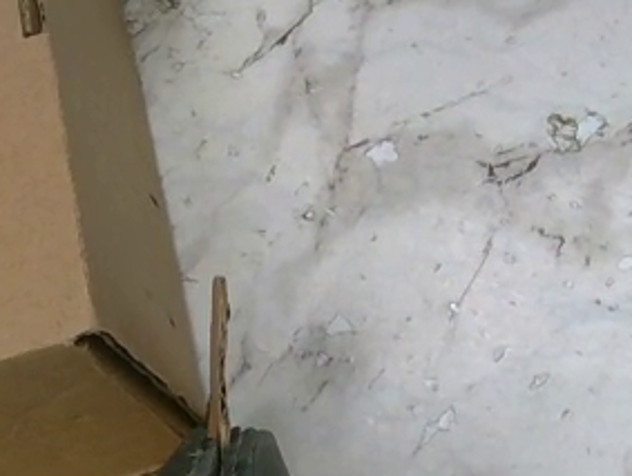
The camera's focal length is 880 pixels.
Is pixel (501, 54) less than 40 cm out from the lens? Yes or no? Yes.
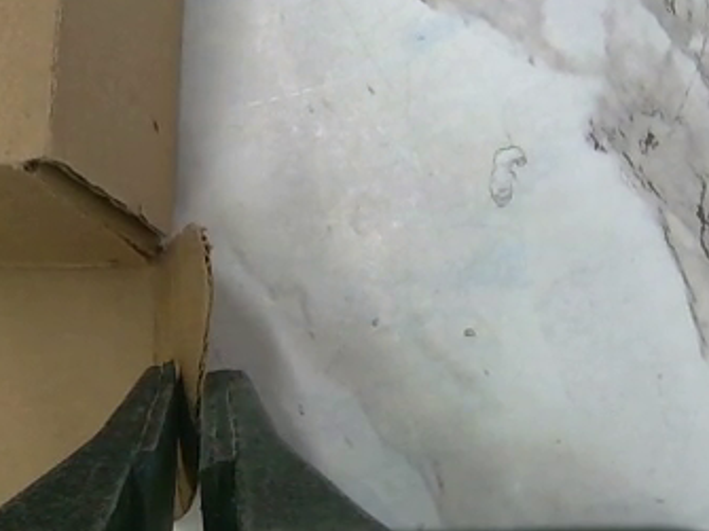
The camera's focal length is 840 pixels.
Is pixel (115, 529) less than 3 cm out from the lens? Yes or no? No.
